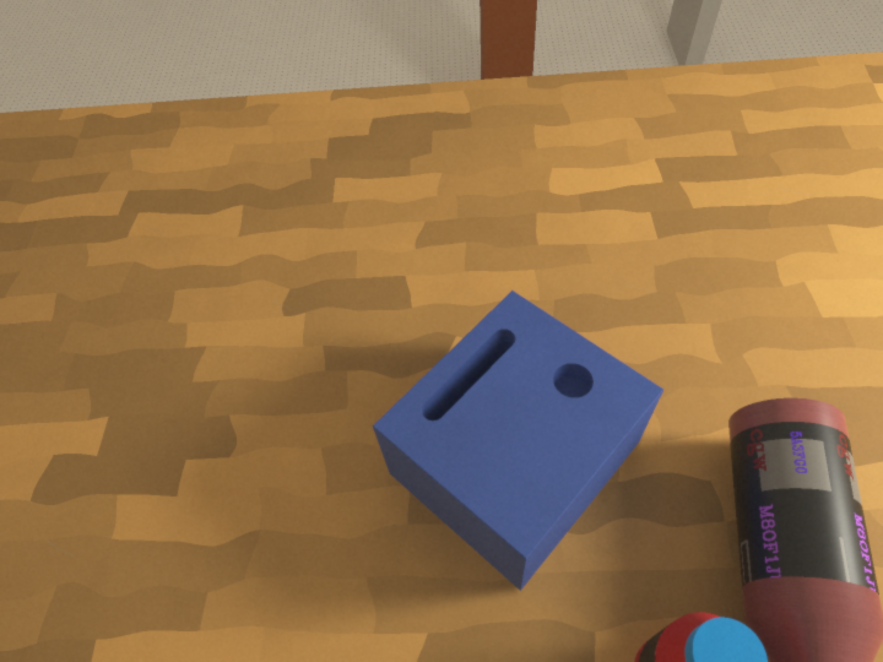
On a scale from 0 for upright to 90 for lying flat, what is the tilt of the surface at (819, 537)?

83°.

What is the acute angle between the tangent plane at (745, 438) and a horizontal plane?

67°.

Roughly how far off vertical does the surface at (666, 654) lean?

24°.

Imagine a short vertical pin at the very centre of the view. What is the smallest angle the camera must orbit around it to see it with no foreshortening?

56°.

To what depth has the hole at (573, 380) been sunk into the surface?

1.5 centimetres.

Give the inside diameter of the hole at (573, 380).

2.3 centimetres.

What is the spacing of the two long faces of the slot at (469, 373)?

1.4 centimetres.

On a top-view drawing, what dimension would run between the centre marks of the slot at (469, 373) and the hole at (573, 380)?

6.0 centimetres.

